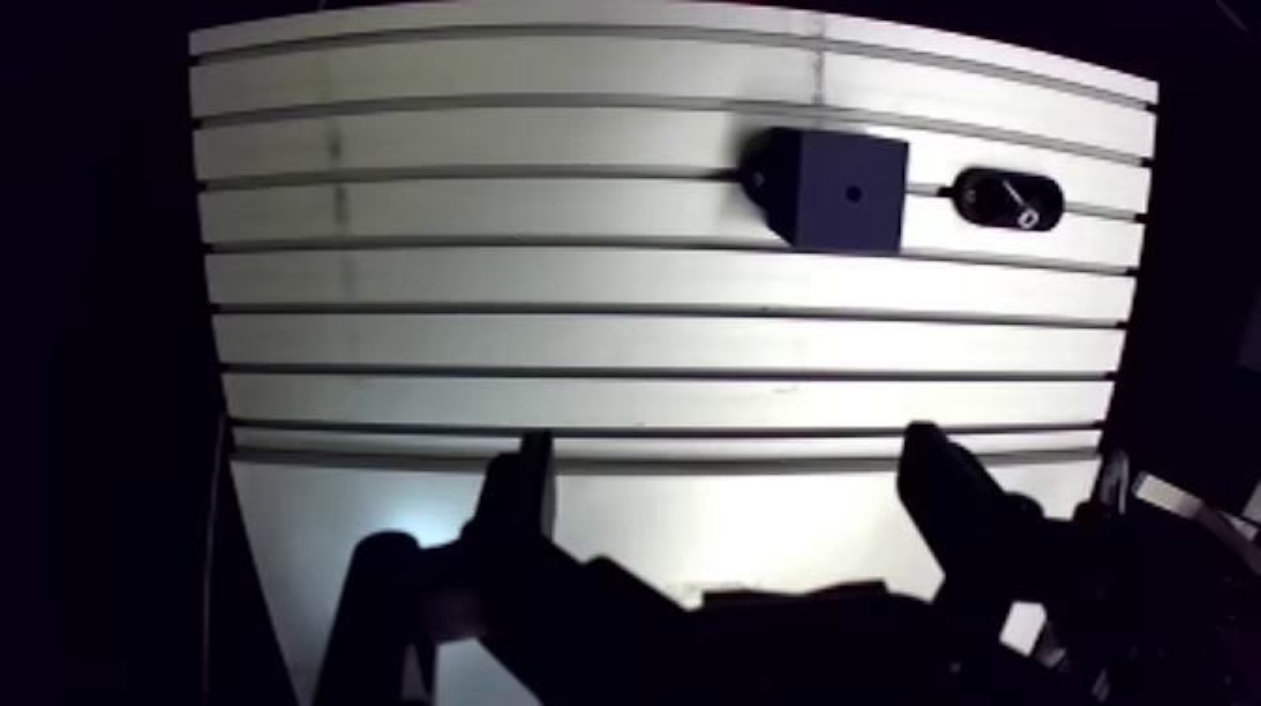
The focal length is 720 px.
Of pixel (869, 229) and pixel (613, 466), pixel (869, 229) is higher.
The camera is 50.8cm above the table.
